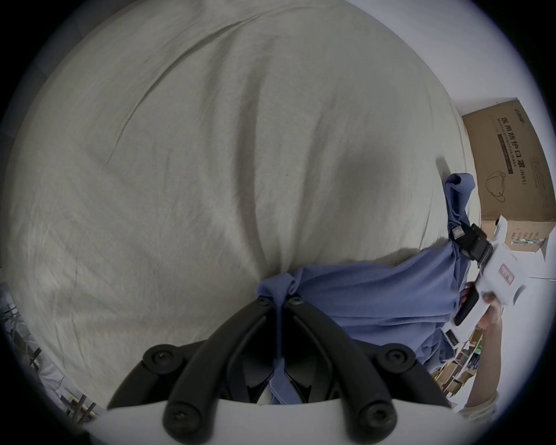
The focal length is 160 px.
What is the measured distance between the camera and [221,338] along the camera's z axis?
56mm

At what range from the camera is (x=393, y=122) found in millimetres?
118

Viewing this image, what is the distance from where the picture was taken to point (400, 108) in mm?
115

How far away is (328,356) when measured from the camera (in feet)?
0.155

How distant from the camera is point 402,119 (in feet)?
0.389

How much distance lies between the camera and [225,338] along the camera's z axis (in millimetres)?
56

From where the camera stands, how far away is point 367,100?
0.356 ft
